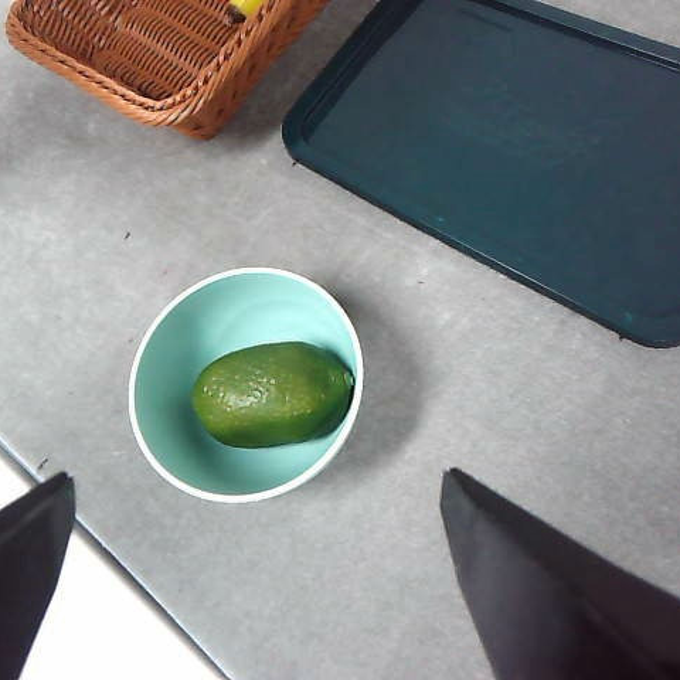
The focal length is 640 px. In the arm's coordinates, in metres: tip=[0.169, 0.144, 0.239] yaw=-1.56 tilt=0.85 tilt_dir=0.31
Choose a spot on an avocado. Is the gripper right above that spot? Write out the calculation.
Avocado: at (271, 391)
Going straight down, the gripper lands at: (399, 579)
Error right in the image ≈ -0.047 m
Error up in the image ≈ 0.083 m
Image right, in the arm's axes = (cos(yaw), sin(yaw)) = (cos(-1.56), sin(-1.56)) = (0.011, -1.000)
Image up, in the arm's axes = (-sin(yaw), cos(yaw)) = (1.000, 0.011)
Move = error right × image right + error up × image up = -0.047 × (0.011, -1.000) + 0.083 × (1.000, 0.011) = (0.082, 0.048) m
Target = tip + move = (0.169, 0.144) + (0.082, 0.048) = (0.251, 0.192) m
Distance to move = √(0.082² + 0.048²) = 0.095 m
Lined up (within 0.02 m)? 0.095 ≥ 0.02, so no
